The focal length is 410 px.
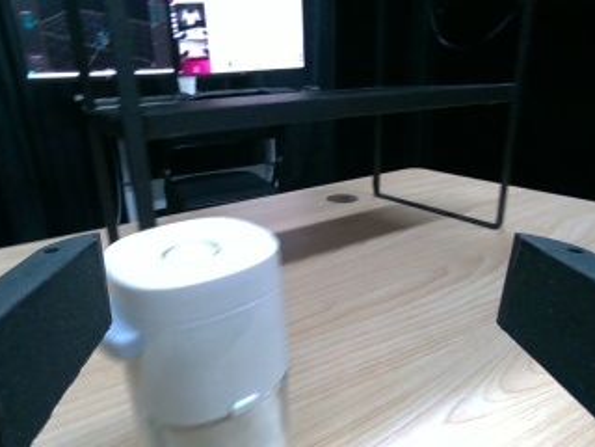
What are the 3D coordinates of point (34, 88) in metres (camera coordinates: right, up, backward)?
(-1.179, 0.606, -1.704)

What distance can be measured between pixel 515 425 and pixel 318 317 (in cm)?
15.8

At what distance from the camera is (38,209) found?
180.5 cm

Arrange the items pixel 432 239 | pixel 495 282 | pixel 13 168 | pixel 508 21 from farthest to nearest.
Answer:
pixel 13 168, pixel 508 21, pixel 432 239, pixel 495 282

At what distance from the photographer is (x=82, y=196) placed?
1927 millimetres

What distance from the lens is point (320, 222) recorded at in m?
0.595

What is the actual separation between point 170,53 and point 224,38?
25.8 centimetres

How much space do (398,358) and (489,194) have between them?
499 millimetres

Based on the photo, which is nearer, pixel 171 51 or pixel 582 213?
pixel 582 213

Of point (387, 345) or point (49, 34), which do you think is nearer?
point (387, 345)

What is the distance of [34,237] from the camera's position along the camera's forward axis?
181.8 cm

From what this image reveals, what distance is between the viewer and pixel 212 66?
1.862m

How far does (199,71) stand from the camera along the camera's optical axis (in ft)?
6.074

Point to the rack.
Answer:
[305, 101]

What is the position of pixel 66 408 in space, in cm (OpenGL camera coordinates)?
(-15.0, -12.0, -24.8)

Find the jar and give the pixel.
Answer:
(194, 326)

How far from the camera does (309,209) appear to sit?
0.656 m

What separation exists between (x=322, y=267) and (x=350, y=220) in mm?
166

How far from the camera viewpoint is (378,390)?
0.270 m
